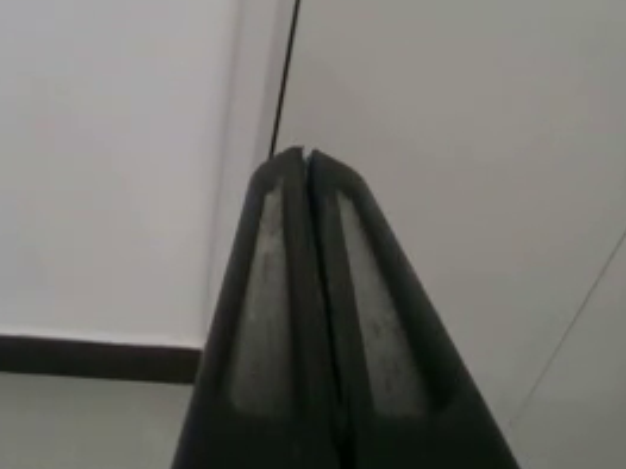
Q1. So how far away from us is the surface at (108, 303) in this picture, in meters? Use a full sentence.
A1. The surface at (108, 303) lies at roughly 0.77 meters from the camera.

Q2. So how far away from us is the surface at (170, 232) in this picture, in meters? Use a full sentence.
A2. The surface at (170, 232) lies at roughly 0.72 meters from the camera.

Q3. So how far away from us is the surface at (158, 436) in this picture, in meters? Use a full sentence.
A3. The surface at (158, 436) lies at roughly 0.81 meters from the camera.

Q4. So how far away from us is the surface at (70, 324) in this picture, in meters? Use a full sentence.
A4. The surface at (70, 324) lies at roughly 0.79 meters from the camera.

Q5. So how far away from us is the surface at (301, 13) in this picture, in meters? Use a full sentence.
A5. The surface at (301, 13) lies at roughly 0.33 meters from the camera.

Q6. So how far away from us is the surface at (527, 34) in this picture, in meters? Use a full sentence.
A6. The surface at (527, 34) lies at roughly 0.36 meters from the camera.

